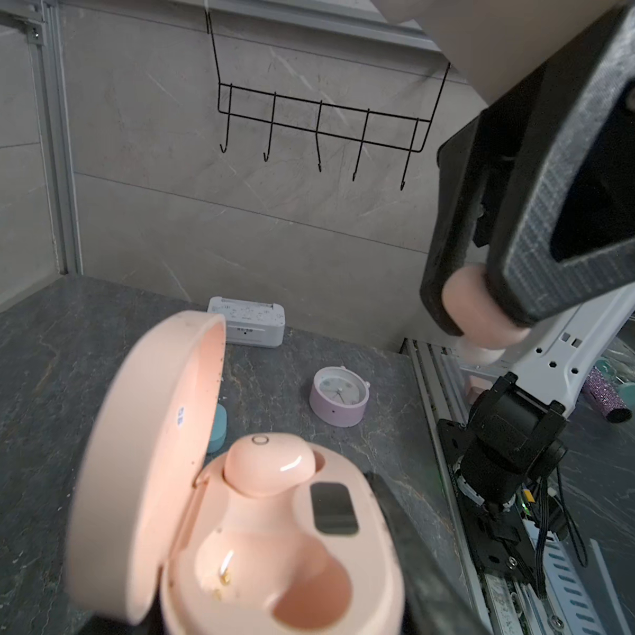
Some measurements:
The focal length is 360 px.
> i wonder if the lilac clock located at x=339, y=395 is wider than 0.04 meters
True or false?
True.
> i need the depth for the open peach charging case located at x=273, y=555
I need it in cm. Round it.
About 6 centimeters from the camera.
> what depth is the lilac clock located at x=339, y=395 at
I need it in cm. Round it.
Looks like 53 centimeters.
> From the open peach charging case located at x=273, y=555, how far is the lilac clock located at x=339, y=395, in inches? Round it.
Best guess: 19 inches.
